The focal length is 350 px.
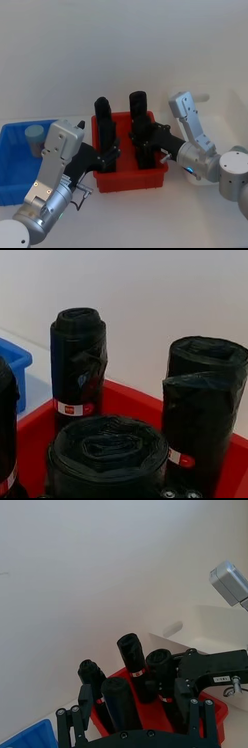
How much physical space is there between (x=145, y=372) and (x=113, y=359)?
0.049 m

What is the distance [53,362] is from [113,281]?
7.57 inches

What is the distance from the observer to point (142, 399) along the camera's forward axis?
32.7 cm

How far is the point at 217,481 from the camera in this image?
25.1 centimetres

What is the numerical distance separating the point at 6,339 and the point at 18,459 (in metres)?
0.319

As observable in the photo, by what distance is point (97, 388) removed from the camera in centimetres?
26.1

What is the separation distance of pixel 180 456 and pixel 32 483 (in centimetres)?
14.4

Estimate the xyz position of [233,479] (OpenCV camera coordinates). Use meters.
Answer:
(0.085, 0.082, 0.279)

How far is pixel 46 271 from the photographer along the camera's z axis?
46.8 cm

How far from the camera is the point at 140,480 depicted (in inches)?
4.76

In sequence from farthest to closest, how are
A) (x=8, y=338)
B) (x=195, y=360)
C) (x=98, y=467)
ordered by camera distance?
1. (x=8, y=338)
2. (x=195, y=360)
3. (x=98, y=467)

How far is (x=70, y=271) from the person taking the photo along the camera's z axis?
443mm

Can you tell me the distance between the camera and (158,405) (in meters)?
0.322

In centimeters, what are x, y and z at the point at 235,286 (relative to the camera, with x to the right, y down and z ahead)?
(10.6, -8.4, 33.7)

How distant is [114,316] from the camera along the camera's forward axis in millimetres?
433

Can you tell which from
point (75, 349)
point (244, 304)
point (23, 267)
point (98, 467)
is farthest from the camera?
point (23, 267)

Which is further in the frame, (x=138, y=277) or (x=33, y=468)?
(x=138, y=277)

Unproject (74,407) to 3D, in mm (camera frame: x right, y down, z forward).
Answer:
(-38, 26, 264)

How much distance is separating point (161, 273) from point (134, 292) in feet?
0.138

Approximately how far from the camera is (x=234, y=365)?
0.199 m

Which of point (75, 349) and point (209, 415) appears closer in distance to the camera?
point (209, 415)

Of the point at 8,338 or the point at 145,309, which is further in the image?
the point at 8,338

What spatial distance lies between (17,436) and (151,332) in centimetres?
20.6
